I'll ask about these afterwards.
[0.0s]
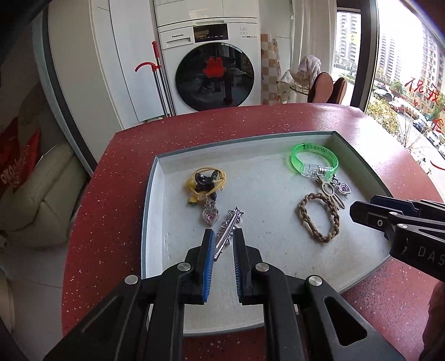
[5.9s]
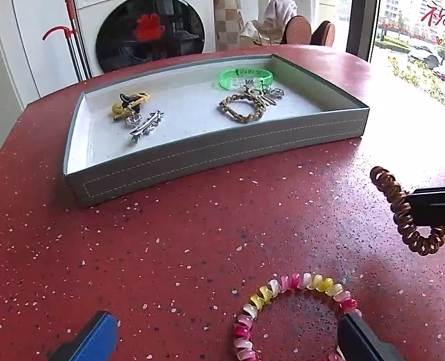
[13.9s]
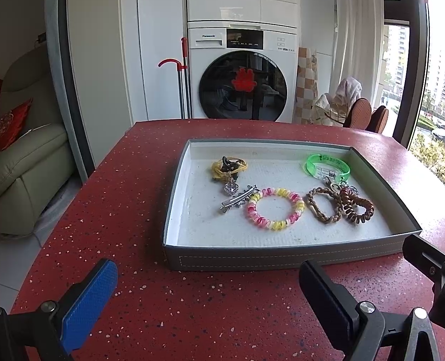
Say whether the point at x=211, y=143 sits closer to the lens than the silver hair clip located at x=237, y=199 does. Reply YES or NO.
NO
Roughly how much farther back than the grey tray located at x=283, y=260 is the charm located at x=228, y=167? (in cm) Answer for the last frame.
12.5 centimeters
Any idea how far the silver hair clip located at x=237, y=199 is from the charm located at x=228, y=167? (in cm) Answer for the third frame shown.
6.1 centimeters
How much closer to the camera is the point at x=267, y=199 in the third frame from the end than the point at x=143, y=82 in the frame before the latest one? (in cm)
15.8 centimeters
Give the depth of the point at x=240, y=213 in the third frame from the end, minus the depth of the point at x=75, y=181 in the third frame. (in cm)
-94.7 centimeters
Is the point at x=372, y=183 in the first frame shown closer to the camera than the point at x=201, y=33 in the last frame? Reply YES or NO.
YES
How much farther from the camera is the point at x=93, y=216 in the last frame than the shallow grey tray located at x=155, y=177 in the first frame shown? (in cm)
3.7 centimeters
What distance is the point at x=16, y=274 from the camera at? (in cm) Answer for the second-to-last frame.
15.7 centimeters
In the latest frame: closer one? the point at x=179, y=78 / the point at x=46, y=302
The point at x=46, y=302
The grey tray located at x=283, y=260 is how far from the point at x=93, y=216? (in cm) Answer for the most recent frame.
23.1 centimeters
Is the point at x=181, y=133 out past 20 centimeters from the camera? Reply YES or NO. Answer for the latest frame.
YES
